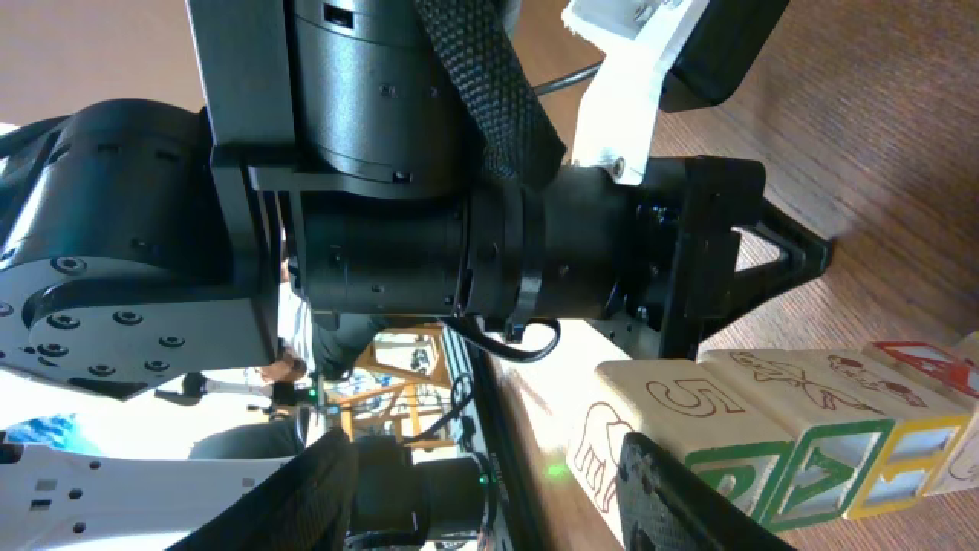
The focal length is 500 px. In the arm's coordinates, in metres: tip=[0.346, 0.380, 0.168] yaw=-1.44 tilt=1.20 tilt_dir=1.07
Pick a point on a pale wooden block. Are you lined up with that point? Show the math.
Pale wooden block: pixel (837, 427)
Spot straight below the gripper: (594, 445)
Gap right in the image ~ 0.028 m
Gap up in the image ~ 0.004 m
Image right, in the arm's axes = (cos(yaw), sin(yaw)) = (cos(-1.44), sin(-1.44)) = (0.130, -0.991)
Image up, in the arm's axes = (-sin(yaw), cos(yaw)) = (0.991, 0.130)
Move = gap right * image right + gap up * image up = 0.028 * (0.130, -0.991) + 0.004 * (0.991, 0.130) = (0.008, -0.027) m
Goal = tip + move = (0.346, 0.380) + (0.008, -0.027) = (0.354, 0.353) m
Length of the move = sqrt(0.008**2 + (-0.027)**2) = 0.028 m
Lined up (within 0.02 m)? 0.028 >= 0.02, so no
